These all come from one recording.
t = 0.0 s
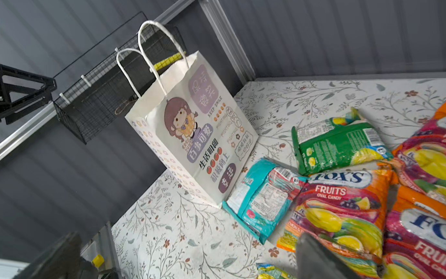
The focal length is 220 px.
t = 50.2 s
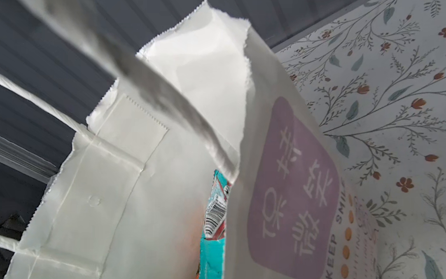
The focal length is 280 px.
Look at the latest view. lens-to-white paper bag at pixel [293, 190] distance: 12.1cm
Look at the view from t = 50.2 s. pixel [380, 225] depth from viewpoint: 30.0cm
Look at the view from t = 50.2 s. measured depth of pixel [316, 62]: 48.9cm
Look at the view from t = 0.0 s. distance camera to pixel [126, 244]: 58.7cm
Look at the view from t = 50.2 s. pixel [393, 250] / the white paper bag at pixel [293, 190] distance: 23.6cm
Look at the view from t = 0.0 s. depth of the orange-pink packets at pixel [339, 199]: 37.0cm
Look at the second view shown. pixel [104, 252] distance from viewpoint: 19.7cm
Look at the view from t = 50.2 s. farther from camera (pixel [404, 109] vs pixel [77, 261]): pixel [404, 109]
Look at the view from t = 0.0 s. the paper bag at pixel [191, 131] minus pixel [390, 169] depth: 7.3cm
